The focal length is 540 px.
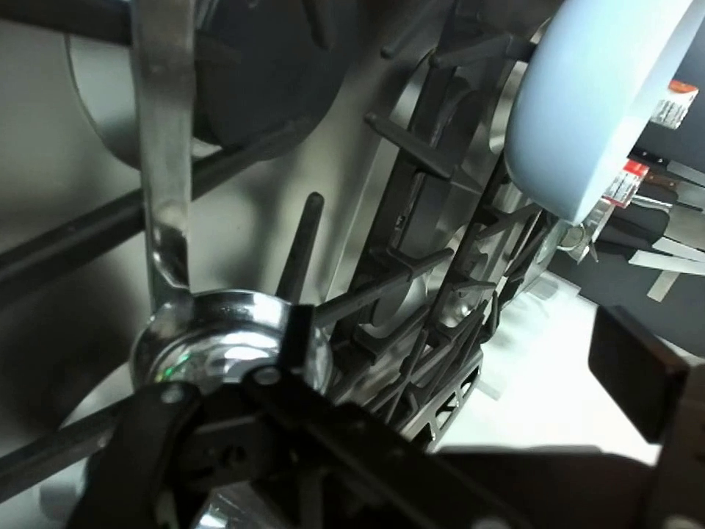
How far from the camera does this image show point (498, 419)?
1011mm

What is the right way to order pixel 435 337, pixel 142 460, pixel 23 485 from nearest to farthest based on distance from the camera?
pixel 142 460 < pixel 23 485 < pixel 435 337

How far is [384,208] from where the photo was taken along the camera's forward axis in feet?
1.115

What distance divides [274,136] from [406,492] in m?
0.128

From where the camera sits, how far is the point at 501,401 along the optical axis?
1.048 metres

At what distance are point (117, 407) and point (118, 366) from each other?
12.1 cm

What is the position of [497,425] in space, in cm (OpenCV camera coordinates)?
(27.0, 29.9, 100.2)

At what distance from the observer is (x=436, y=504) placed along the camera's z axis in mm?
73

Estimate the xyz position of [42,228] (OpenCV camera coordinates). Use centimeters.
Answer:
(-11.7, -1.4, 20.4)

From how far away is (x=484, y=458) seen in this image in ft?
0.308

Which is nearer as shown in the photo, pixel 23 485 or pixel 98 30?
pixel 98 30

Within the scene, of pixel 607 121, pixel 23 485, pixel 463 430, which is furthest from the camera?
pixel 463 430

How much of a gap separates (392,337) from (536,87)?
0.640 feet

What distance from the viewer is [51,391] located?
25.5 centimetres

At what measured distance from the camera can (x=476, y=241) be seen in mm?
556

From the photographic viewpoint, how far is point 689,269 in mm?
1280

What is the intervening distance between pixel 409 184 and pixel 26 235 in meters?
0.212

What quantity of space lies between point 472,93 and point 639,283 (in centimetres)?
113.8

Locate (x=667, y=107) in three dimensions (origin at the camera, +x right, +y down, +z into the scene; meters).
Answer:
(0.535, -0.267, 0.920)

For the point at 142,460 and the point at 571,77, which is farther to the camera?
the point at 571,77

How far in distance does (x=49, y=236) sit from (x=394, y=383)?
1.347 ft

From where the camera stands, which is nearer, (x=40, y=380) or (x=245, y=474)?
(x=245, y=474)

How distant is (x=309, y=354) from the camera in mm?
137
